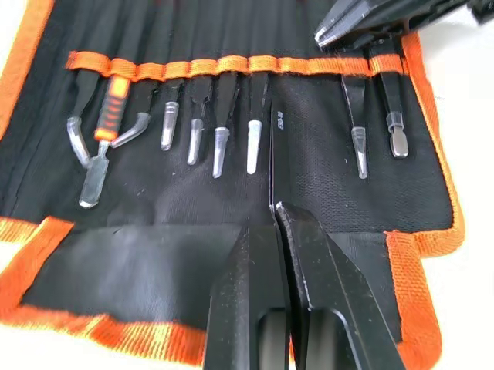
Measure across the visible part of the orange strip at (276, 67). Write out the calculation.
True size ≈ 17.3 cm
Endpoints: (66, 66), (404, 69)
Size in the image = √((404 − 66)² + (69 − 66)²) = 338 px
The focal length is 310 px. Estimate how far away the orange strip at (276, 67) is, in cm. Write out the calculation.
Distance = focal length × true size ÷ size in the image = 310 × 17.3 ÷ 338 = 15.9 cm
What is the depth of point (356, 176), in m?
0.13
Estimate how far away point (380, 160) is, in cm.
13.5
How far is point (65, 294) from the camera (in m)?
0.11
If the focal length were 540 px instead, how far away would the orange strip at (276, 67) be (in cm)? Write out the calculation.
Distance = focal length × true size ÷ size in the image = 540 × 17.3 ÷ 338 = 27.6 cm
